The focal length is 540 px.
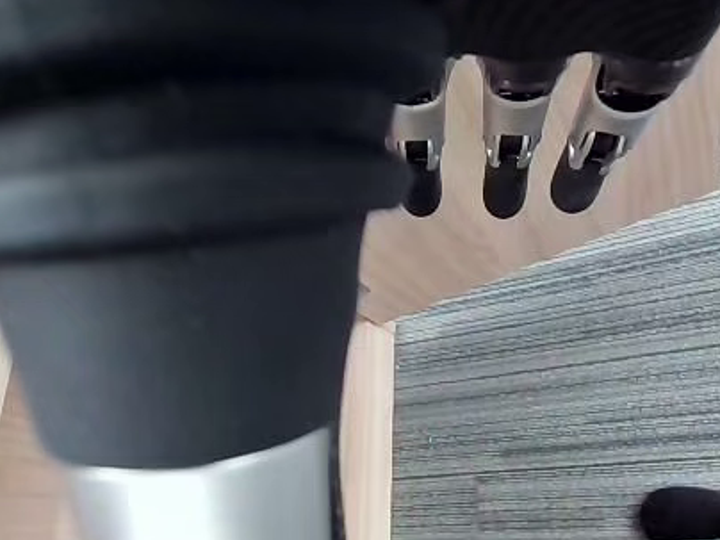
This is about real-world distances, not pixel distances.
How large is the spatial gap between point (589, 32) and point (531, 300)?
2.002 feet

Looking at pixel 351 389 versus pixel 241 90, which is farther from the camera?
pixel 351 389

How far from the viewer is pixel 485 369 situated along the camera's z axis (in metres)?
0.647

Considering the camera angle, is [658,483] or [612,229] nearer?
[658,483]

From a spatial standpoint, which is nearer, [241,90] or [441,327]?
[241,90]

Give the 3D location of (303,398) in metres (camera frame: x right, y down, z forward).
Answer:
(-0.007, 0.016, 0.065)

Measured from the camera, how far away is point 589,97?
125 millimetres

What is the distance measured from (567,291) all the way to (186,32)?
2.108 ft

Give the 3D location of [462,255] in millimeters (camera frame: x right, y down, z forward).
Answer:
(114, -16, 593)

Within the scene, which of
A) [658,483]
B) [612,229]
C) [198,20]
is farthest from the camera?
[612,229]

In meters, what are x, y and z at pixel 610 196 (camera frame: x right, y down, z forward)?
(0.256, -0.076, 0.532)

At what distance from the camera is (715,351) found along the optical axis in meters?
0.517

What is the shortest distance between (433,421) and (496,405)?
85mm

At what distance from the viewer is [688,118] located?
44.9 centimetres

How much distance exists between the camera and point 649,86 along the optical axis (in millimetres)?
97

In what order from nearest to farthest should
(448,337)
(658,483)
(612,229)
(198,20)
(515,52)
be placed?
(198,20)
(515,52)
(658,483)
(612,229)
(448,337)

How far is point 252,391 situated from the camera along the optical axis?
6.1cm

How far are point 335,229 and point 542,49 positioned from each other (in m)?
0.042

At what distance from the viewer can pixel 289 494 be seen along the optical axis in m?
0.067

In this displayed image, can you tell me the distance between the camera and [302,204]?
0.190ft

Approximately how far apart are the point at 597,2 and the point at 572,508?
57.9 cm

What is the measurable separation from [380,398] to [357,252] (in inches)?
25.48

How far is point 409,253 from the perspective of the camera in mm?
577
